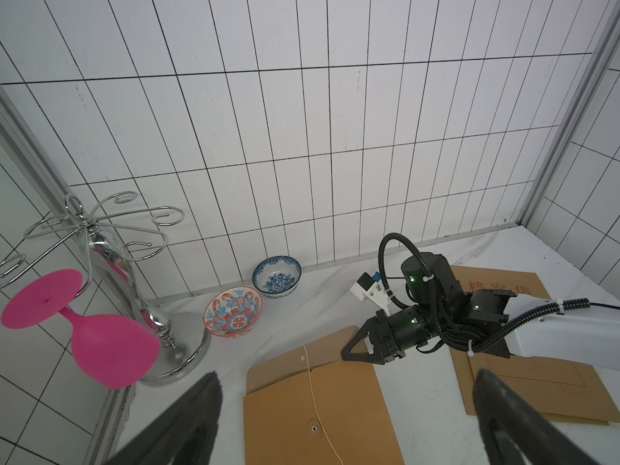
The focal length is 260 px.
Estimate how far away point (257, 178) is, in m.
0.567
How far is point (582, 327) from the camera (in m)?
0.291
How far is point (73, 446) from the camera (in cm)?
40.3
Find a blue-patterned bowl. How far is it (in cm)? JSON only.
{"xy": [278, 272], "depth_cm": 69.5}
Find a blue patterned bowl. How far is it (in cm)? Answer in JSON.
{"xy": [234, 309], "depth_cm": 67.8}
